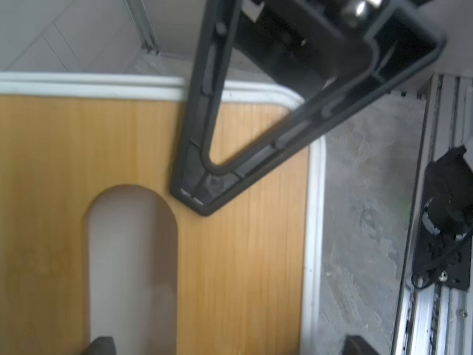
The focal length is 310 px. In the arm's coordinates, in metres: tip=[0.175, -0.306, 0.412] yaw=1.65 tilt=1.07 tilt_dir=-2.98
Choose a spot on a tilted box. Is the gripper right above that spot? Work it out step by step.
Tilted box: pixel (14, 213)
Spot straight below the gripper: (235, 349)
Gap right in the image ~ -0.064 m
Gap up in the image ~ 0.033 m
Image right, in the arm's axes = (cos(yaw), sin(yaw)) = (cos(1.65), sin(1.65)) = (-0.079, 0.997)
Image up, in the arm's axes = (-sin(yaw), cos(yaw)) = (-0.997, -0.079)
Move = gap right * image right + gap up * image up = -0.064 * (-0.079, 0.997) + 0.033 * (-0.997, -0.079) = (-0.028, -0.066) m
New position = tip + move = (0.175, -0.306) + (-0.028, -0.066) = (0.147, -0.372) m
Length of the move = sqrt((-0.028)**2 + (-0.066)**2) = 0.072 m
Lined up (within 0.02 m)? 0.072 >= 0.02, so no
